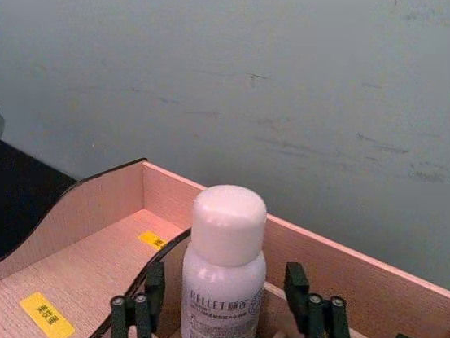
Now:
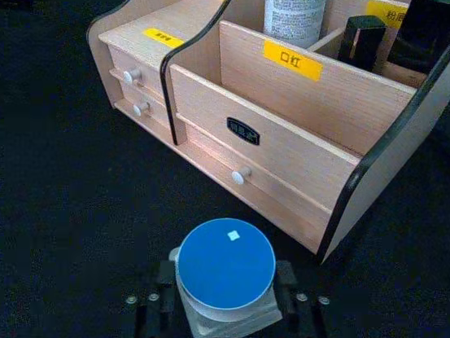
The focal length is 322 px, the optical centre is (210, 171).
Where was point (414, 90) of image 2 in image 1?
out of view
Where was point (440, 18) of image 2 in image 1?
out of view
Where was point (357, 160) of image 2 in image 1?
out of view
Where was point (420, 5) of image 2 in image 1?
out of view
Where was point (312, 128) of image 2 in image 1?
out of view
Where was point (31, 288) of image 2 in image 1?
out of view
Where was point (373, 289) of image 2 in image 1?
out of view
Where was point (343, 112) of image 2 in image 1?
out of view
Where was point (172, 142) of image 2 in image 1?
out of view
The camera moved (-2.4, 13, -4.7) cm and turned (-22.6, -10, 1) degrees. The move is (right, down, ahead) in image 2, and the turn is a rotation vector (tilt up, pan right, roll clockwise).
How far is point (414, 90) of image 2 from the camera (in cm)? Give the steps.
Match in image 1: out of view, so can't triangulate
Estimated depth ≈ 18.3 cm
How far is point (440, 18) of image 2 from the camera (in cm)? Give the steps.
Match in image 1: out of view, so can't triangulate
Estimated depth ≈ 17.0 cm
